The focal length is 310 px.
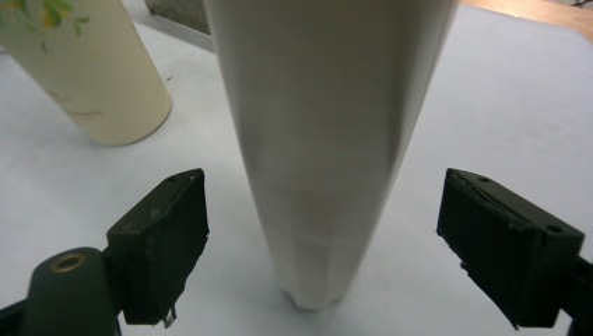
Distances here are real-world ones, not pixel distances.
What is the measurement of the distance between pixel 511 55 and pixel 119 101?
358mm

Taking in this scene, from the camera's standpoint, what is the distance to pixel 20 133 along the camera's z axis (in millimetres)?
274

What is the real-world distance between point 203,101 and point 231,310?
0.609ft

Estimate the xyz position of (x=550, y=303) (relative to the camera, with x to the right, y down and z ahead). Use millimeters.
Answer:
(55, 30, 66)

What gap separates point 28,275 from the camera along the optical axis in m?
0.200

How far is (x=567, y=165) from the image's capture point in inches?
8.88

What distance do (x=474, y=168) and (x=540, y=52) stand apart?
0.172m

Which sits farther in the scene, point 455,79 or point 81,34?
point 455,79

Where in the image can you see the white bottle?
(329, 126)

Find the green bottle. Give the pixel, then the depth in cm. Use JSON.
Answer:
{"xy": [90, 77], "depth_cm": 20.2}

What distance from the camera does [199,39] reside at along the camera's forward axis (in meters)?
0.340

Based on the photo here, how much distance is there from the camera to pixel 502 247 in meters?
0.071

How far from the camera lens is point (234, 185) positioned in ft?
0.759

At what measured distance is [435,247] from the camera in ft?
0.646

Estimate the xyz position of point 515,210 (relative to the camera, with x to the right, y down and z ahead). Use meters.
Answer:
(0.051, 0.010, 0.070)

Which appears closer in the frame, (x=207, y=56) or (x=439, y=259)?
(x=439, y=259)

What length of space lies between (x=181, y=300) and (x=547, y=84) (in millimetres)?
349

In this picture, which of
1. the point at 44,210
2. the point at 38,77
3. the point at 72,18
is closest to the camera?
the point at 72,18

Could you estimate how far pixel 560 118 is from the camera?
0.251m
